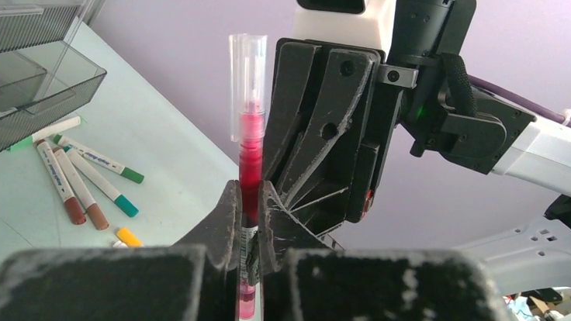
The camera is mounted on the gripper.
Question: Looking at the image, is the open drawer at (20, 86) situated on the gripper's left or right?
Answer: left

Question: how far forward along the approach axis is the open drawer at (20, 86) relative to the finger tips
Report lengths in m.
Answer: 0.214

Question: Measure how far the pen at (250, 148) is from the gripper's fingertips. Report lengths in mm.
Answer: 25

